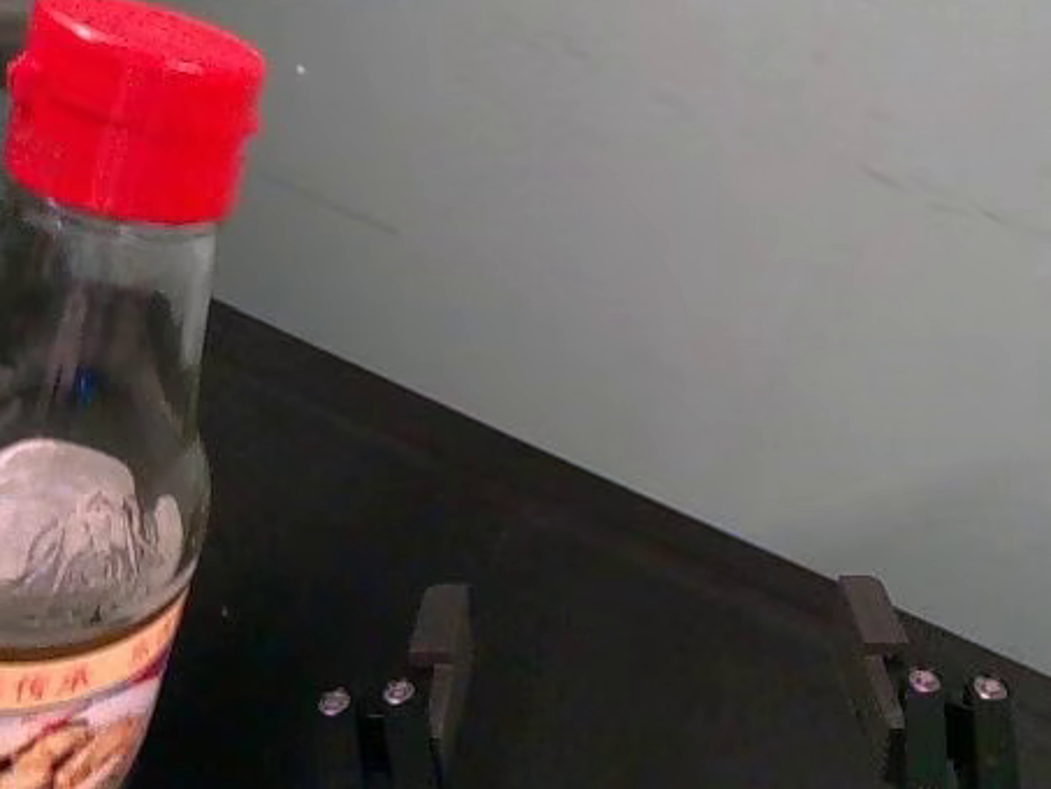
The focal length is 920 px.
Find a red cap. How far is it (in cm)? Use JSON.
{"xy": [135, 96], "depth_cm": 12.2}
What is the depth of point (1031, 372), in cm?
65.8
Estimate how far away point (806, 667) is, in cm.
33.5
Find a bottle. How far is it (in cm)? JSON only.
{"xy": [31, 532], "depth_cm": 13.6}
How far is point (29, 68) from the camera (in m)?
0.123
